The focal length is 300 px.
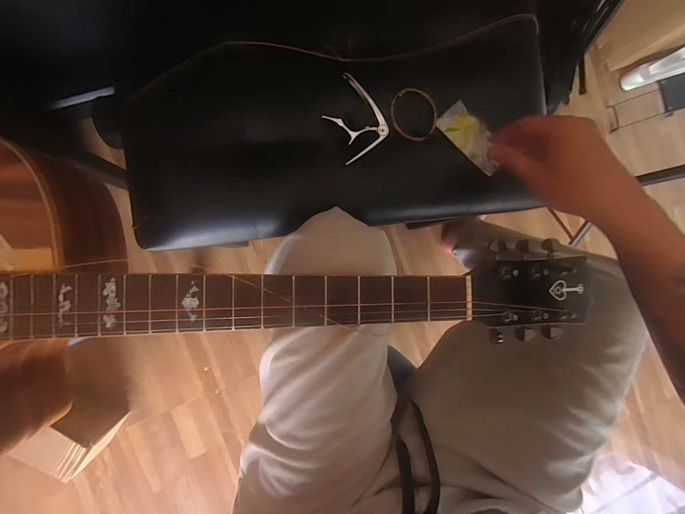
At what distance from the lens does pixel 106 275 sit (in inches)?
10.18

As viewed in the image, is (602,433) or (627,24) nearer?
(602,433)

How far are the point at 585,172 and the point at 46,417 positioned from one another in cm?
58.2

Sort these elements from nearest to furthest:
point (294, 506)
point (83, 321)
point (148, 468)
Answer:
point (83, 321), point (294, 506), point (148, 468)

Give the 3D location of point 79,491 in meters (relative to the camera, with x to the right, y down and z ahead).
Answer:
(-0.677, 0.604, 0.784)

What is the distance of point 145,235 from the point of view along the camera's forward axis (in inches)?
13.99

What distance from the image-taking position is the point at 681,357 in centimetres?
26.4

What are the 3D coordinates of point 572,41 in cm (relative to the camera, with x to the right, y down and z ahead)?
(63.9, -60.0, 84.6)

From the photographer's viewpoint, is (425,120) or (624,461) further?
(624,461)

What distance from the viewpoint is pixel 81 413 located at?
699mm

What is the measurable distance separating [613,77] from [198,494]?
5.894 ft

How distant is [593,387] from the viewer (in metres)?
0.392

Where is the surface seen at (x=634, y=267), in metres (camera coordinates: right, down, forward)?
(0.262, 0.009, 0.273)

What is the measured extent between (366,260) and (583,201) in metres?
0.207

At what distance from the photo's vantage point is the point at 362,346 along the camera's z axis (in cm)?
30.5

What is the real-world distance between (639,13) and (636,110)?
28.0cm

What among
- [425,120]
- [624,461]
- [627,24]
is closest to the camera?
[425,120]

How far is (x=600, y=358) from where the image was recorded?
39.8 centimetres

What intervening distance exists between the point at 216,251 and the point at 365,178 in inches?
22.76

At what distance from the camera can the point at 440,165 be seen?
0.403 meters

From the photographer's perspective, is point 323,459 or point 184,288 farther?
point 323,459

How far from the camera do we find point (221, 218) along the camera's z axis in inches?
14.25

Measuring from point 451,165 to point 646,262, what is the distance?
0.726 ft
